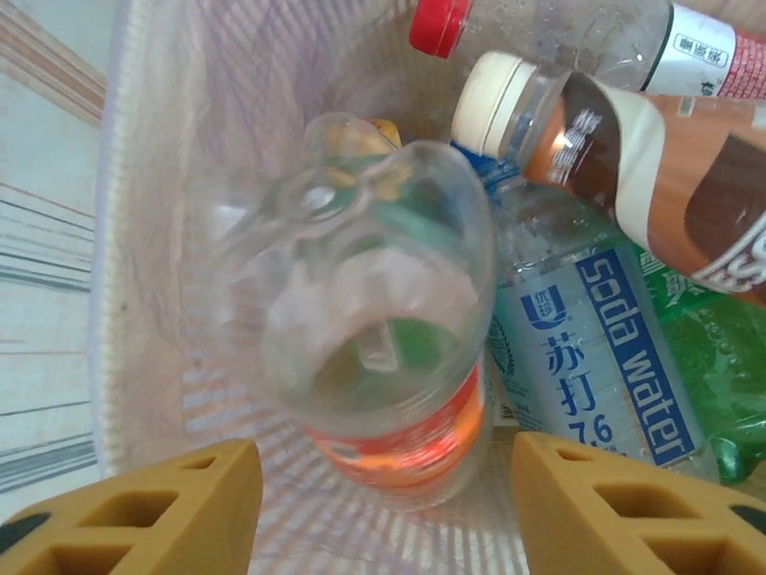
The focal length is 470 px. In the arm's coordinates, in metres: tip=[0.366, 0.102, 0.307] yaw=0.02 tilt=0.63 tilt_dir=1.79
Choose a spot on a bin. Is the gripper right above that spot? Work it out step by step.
Bin: at (180, 240)
Spot straight below the gripper: (411, 413)
Offset right in the picture ≈ -0.051 m
Offset up in the picture ≈ 0.047 m
Picture right, in the arm's axes = (cos(yaw), sin(yaw)) = (cos(0.02), sin(0.02)) = (1.000, 0.020)
Picture up, in the arm's axes = (-sin(yaw), cos(yaw)) = (-0.020, 1.000)
Move = offset right * picture right + offset up * picture up = -0.051 * (1.000, 0.020) + 0.047 * (-0.020, 1.000) = (-0.052, 0.046) m
Goal = tip + move = (0.366, 0.102) + (-0.052, 0.046) = (0.314, 0.148) m
Length of the move = sqrt((-0.052)^2 + 0.046^2) = 0.069 m
Lined up (within 0.02 m)? 0.069 >= 0.02, so no
